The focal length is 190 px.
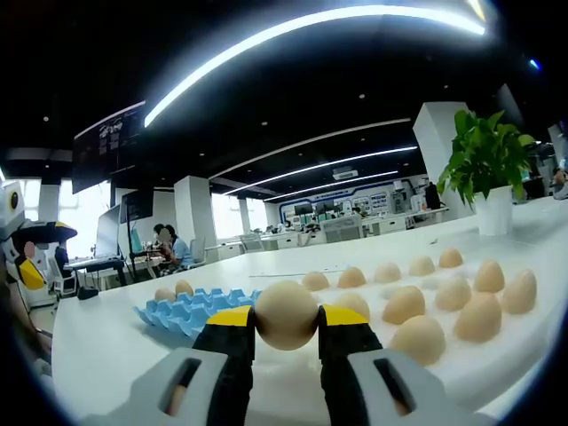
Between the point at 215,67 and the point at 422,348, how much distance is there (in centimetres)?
213.3

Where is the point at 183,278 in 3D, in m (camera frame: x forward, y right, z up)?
(0.621, -0.402, -0.225)

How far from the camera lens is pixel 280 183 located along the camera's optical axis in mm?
5280

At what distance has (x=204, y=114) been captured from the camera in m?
2.248

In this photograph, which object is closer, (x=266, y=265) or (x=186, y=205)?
(x=266, y=265)

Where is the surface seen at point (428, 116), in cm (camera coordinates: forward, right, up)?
(214.4, 242.4, 177.9)

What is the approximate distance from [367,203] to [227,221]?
397.8 cm

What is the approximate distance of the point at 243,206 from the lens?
5.270 meters

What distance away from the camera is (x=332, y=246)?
0.875 metres

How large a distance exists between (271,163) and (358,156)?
7.657 ft

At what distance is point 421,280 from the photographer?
0.177m

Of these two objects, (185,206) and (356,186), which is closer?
(185,206)

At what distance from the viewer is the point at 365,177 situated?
15.926ft

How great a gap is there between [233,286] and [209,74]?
90.22 inches

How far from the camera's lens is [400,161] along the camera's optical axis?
178.22 inches

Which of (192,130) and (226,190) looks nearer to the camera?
(192,130)

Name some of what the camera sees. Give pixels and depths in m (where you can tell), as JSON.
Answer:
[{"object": "blue egg tray", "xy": [191, 309]}, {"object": "potted green plant", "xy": [486, 173]}, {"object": "tan egg", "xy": [286, 314], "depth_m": 0.092}, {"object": "table", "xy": [106, 342]}]

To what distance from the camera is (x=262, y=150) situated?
3.838 m
